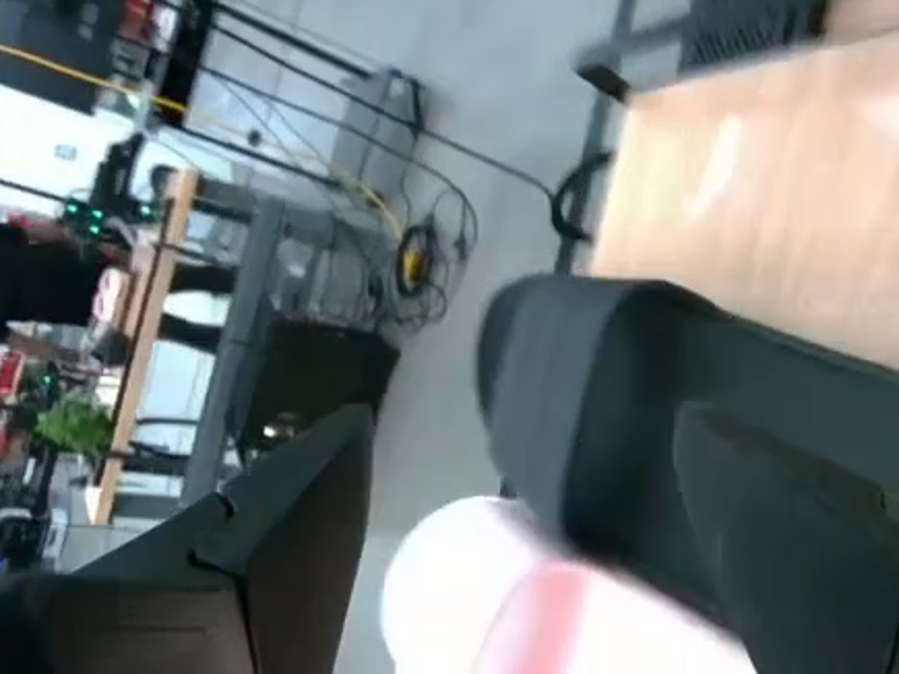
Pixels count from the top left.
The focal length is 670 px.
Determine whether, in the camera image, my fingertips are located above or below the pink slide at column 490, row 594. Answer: The fingertips appear above the pink slide at column 490, row 594 in the camera image.
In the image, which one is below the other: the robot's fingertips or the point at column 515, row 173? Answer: The robot's fingertips appear below the point at column 515, row 173 in the image.
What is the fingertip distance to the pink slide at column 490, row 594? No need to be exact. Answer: Looks like 14 centimeters.
